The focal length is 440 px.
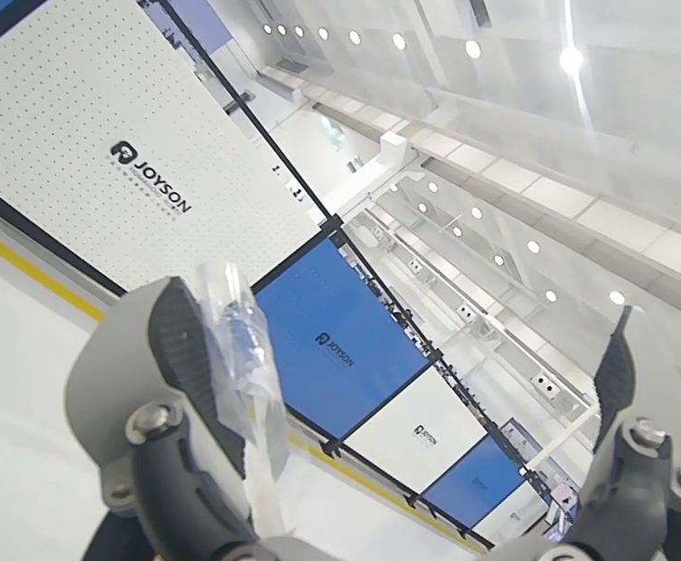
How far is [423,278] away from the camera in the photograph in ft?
44.066

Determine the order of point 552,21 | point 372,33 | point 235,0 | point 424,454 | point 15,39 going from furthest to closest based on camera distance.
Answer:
point 235,0 → point 372,33 → point 552,21 → point 424,454 → point 15,39

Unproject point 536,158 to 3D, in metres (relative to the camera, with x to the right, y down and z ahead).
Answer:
(5.171, -3.280, 10.966)

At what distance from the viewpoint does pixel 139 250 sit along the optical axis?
2.244 metres

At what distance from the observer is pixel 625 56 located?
744.2 cm

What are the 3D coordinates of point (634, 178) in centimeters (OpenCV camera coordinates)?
(646.1, -227.5, 873.6)

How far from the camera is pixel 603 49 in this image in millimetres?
7745

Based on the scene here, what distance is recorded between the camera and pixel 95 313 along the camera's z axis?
2.159 meters

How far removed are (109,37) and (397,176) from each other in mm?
13250

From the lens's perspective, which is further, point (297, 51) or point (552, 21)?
point (297, 51)

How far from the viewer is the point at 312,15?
15.581 metres

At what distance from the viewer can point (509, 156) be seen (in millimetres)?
11867

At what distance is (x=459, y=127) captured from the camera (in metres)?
13.026

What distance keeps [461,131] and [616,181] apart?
5117 mm

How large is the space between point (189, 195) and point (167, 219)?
0.161 metres

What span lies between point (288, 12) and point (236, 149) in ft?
55.371

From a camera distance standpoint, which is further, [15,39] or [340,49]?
[340,49]
